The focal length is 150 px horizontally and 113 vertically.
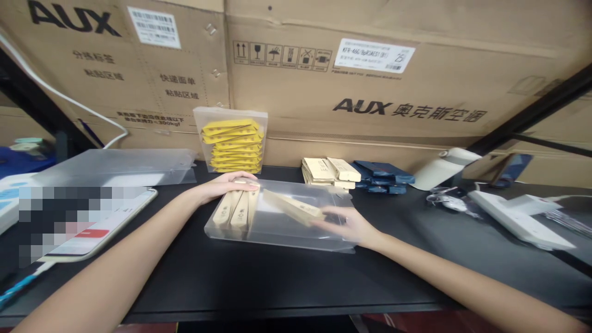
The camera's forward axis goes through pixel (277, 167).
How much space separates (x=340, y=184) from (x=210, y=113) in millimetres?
365

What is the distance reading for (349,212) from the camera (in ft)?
0.864

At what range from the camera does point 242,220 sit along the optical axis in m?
0.232

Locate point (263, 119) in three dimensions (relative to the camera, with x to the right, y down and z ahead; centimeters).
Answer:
(-3.1, -14.0, 32.1)

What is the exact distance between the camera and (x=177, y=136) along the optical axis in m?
0.393

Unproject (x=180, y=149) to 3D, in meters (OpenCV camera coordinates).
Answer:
(-0.264, -0.063, 0.400)

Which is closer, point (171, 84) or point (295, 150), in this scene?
point (171, 84)

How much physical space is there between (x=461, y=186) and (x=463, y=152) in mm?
234

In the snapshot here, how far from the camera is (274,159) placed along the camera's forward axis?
18.11 inches

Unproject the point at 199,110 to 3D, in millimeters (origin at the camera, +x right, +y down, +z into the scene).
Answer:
(-153, -148, 289)

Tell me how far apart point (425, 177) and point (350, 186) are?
0.934ft

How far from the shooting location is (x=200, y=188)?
0.272 m

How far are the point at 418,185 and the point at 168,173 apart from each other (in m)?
0.716

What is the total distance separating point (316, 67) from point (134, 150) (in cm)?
49.2

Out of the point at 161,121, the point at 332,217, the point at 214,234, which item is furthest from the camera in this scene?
the point at 161,121

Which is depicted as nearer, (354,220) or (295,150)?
(354,220)

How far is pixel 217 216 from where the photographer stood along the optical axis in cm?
23.2

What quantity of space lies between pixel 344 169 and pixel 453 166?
0.321m

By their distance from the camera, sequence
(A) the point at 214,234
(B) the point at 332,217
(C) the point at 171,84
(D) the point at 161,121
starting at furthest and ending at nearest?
(D) the point at 161,121 > (C) the point at 171,84 > (B) the point at 332,217 > (A) the point at 214,234

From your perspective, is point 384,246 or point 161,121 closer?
point 384,246

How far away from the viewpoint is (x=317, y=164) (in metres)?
0.416

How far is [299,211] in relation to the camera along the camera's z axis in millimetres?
276

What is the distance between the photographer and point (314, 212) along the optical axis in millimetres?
263
